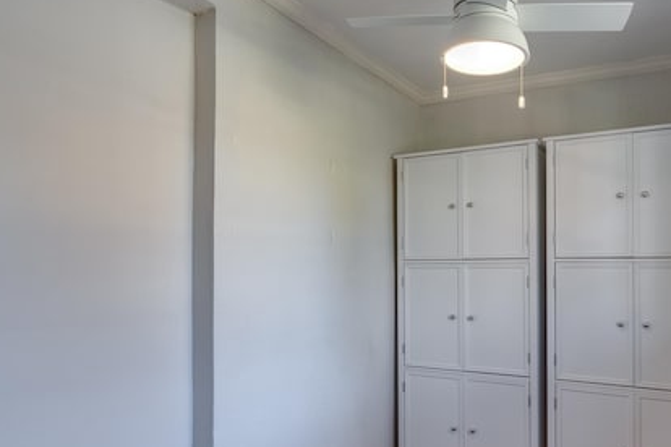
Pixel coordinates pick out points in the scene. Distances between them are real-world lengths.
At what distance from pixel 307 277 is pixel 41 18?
143 cm

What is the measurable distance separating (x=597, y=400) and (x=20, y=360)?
8.34ft

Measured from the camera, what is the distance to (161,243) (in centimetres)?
199

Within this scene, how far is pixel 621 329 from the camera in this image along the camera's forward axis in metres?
2.67

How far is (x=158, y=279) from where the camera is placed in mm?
1967

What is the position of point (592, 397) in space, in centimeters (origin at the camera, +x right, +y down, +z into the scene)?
(132, 90, 272)

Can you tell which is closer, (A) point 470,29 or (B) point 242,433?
(A) point 470,29

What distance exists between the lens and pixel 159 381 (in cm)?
195

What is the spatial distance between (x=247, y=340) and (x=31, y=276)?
0.83 metres

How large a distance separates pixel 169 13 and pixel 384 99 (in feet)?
5.12

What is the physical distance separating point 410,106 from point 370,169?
749mm

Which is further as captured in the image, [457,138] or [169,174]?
[457,138]

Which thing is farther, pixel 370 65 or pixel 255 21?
pixel 370 65

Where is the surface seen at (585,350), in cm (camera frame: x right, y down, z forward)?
(130, 66, 275)

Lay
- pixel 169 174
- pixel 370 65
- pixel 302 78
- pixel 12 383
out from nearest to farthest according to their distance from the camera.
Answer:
pixel 12 383 < pixel 169 174 < pixel 302 78 < pixel 370 65

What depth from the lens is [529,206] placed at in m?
2.92

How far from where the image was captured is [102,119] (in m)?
1.83

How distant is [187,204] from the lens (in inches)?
82.3

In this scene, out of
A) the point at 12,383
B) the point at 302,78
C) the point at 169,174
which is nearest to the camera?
the point at 12,383

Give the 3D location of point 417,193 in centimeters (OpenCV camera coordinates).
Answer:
(49, -18, 327)

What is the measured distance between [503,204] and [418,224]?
513mm

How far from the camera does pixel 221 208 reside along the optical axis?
6.89ft

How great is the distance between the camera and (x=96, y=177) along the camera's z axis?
180 cm
